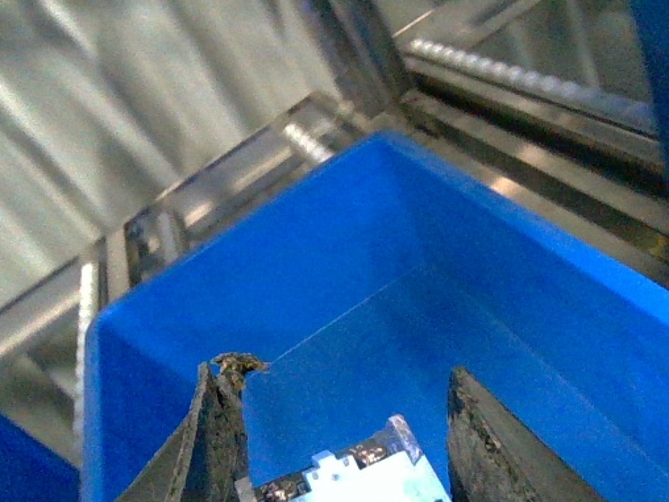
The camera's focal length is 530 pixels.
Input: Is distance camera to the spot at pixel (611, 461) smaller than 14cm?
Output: No.
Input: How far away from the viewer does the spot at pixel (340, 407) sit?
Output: 46.1cm.
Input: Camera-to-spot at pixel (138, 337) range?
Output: 47.4cm.
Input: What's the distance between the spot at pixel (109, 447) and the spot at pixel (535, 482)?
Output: 34.4cm.
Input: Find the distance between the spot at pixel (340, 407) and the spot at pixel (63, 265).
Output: 66.2cm.
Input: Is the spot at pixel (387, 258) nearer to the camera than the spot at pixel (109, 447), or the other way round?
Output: The spot at pixel (109, 447).
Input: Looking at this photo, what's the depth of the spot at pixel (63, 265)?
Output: 90.1cm.
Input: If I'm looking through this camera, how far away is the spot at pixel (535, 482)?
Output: 7.0cm.
